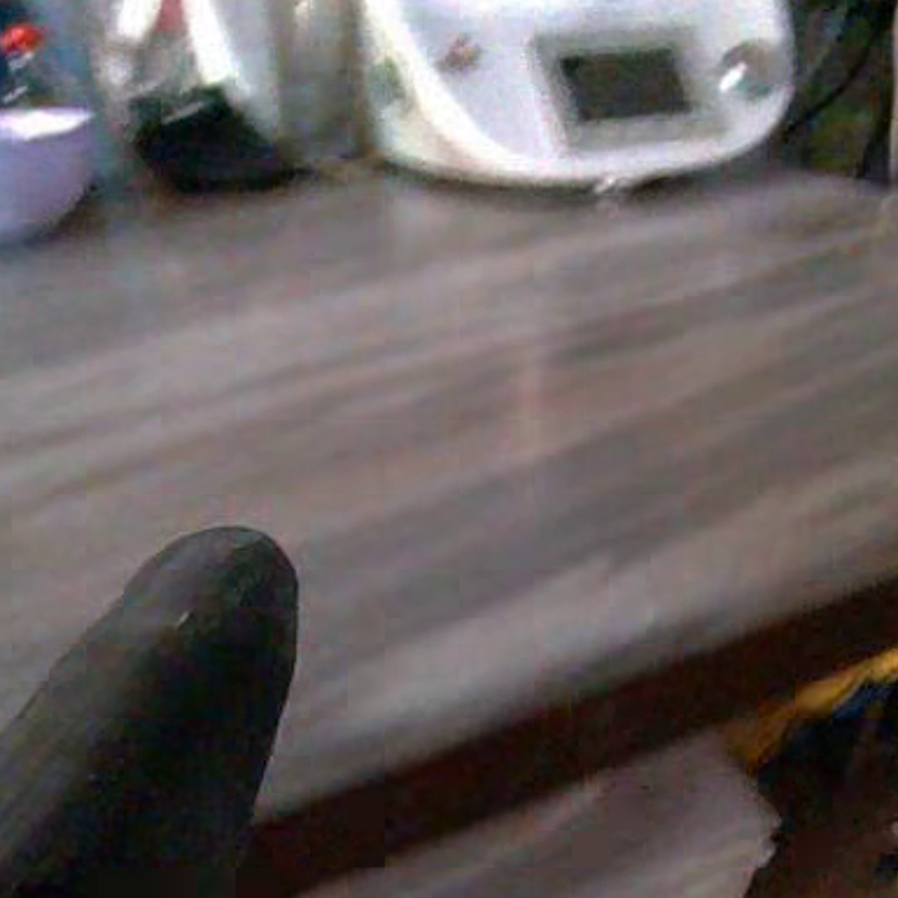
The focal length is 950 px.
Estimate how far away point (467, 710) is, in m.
0.213
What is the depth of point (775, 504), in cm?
28.2
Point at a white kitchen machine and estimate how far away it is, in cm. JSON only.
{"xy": [525, 78], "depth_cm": 59.8}
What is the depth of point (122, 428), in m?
0.337
